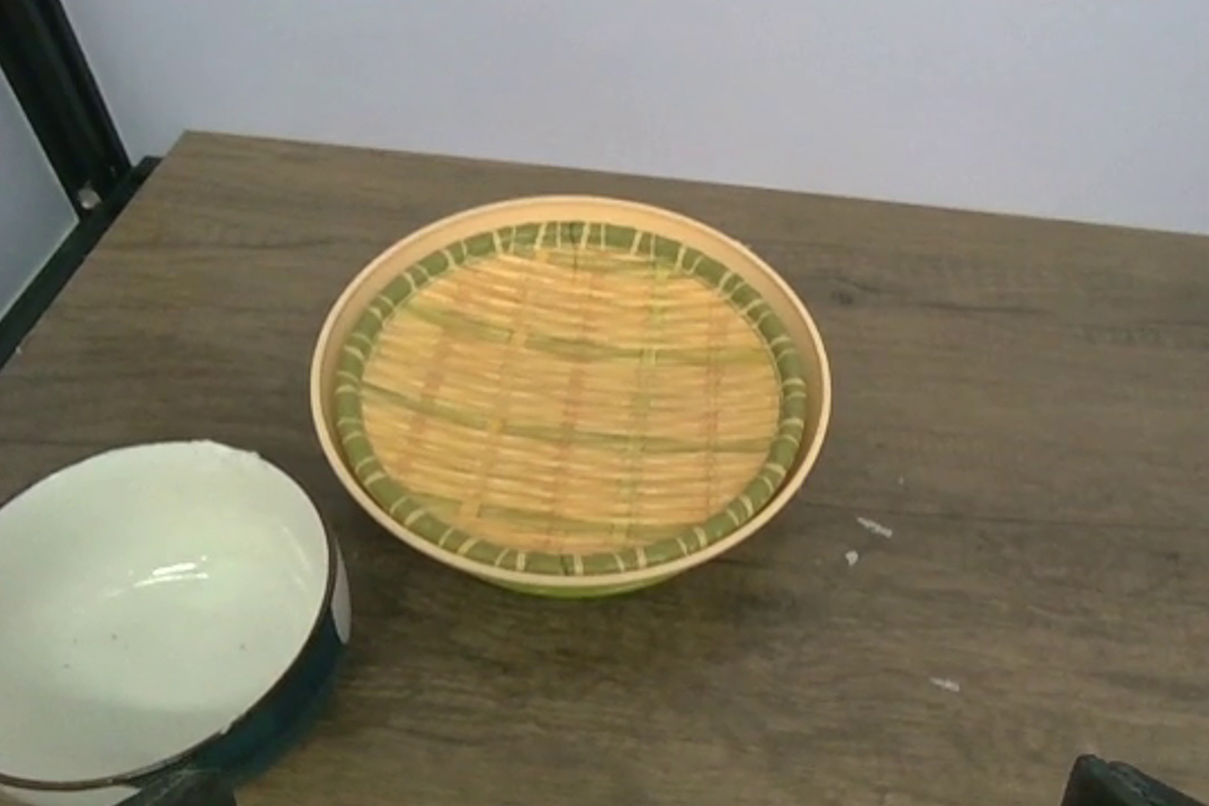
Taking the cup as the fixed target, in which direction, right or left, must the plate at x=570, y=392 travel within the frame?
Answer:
Left
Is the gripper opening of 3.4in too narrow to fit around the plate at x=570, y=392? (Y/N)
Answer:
Y
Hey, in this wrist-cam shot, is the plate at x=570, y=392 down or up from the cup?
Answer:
Up
